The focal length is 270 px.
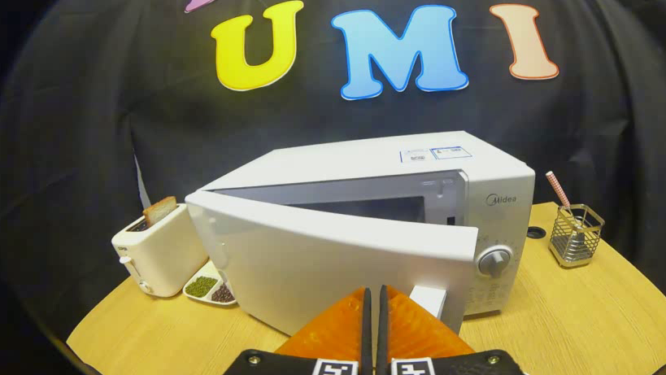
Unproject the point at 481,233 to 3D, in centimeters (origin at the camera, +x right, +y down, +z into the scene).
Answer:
(14.9, 5.5, 23.7)

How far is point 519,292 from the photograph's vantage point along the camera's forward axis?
318mm

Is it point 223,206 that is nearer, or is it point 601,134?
point 223,206

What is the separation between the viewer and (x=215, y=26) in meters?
0.685

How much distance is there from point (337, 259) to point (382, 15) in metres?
0.733

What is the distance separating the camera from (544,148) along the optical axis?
0.580 m

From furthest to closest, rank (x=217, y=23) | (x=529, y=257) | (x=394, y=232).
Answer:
(x=217, y=23) > (x=529, y=257) > (x=394, y=232)

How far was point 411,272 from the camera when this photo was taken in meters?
0.142

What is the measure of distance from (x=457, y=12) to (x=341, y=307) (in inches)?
31.84

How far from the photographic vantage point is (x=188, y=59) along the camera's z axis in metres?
0.734

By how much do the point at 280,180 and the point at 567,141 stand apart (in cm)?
79.5

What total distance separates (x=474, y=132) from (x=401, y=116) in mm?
206

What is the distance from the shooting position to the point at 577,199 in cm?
57.8

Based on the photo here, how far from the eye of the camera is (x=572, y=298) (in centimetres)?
25.1

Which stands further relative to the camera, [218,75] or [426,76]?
[218,75]

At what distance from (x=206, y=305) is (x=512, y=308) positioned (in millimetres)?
538

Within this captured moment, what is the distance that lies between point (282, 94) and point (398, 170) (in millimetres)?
578

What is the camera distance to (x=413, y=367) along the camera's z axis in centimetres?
6.3

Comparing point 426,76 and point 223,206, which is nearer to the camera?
point 223,206

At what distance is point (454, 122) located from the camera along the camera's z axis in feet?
2.069

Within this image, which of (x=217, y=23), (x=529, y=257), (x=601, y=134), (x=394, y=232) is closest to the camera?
(x=394, y=232)

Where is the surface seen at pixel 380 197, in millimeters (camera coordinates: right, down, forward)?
(47, 11, 260)

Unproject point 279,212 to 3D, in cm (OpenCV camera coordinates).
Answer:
(-4.3, 2.3, 21.0)
